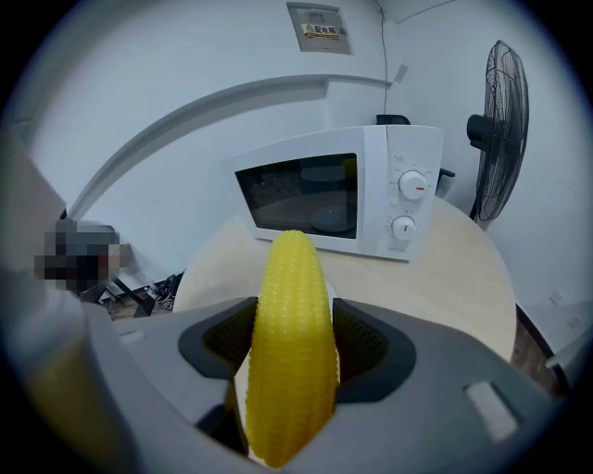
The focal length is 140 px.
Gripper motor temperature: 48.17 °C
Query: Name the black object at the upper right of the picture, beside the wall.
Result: An electric fan
Query: Camera-to-point x=421, y=186 range? A rough figure will do. Spell it out.
Result: fifteen centimetres
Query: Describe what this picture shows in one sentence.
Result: A gripper holds a yellow corn cob in front of a white microwave on a round light-coloured table, with a black fan to the right.
Query: How far is the yellow corn cob located at x=292, y=343 from me, looking through this camera? A rough figure will do. Spell it out.
Result: six centimetres
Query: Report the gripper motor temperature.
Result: The gripper motor temperature is 48.17 °C.
Query: Give me the range from the camera to point x=239, y=203. A rough figure will do. Spell it out.
Result: thirty-seven centimetres
